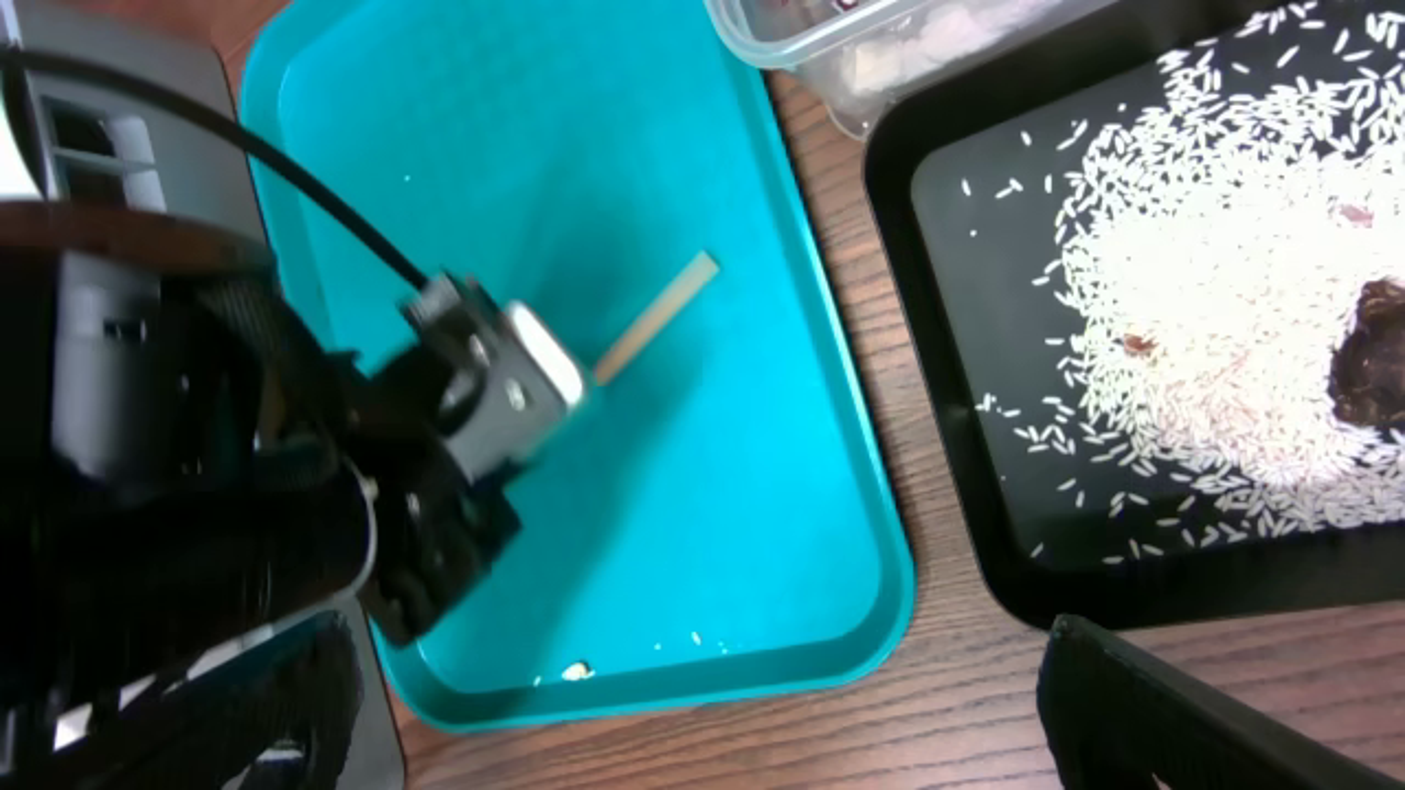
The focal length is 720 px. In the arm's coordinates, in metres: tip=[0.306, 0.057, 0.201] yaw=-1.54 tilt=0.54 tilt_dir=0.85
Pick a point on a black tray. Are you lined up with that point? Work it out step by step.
Black tray: pixel (1329, 569)
Where the gripper would land: (908, 445)
Gap right in the picture: about 0.132 m
Gap up in the picture: about -0.030 m
Picture right, in the arm's axes = (cos(yaw), sin(yaw)) = (cos(-1.54), sin(-1.54)) = (0.031, -1.000)
Picture up, in the arm's axes = (-sin(yaw), cos(yaw)) = (1.000, 0.031)
Move = gap right * picture right + gap up * picture up = 0.132 * (0.031, -1.000) + (-0.030) * (1.000, 0.031) = (-0.026, -0.133) m
New position = tip + move = (0.306, 0.057) + (-0.026, -0.133) = (0.280, -0.076) m
Distance to move = sqrt((-0.026)^2 + (-0.133)^2) = 0.136 m
Lined up (within 0.02 m)? 0.136 >= 0.02, so no
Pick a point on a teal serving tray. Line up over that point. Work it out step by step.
Teal serving tray: pixel (543, 132)
Where the gripper would land: (908, 445)
Gap right in the picture: about -0.175 m
Gap up in the picture: about 0.142 m
Picture right, in the arm's axes = (cos(yaw), sin(yaw)) = (cos(-1.54), sin(-1.54)) = (0.031, -1.000)
Picture up, in the arm's axes = (-sin(yaw), cos(yaw)) = (1.000, 0.031)
Move = gap right * picture right + gap up * picture up = -0.175 * (0.031, -1.000) + 0.142 * (1.000, 0.031) = (0.137, 0.179) m
New position = tip + move = (0.306, 0.057) + (0.137, 0.179) = (0.443, 0.236) m
Distance to move = sqrt(0.137^2 + 0.179^2) = 0.225 m
Lined up before the move (within 0.02 m)? 0.225 >= 0.02, so no
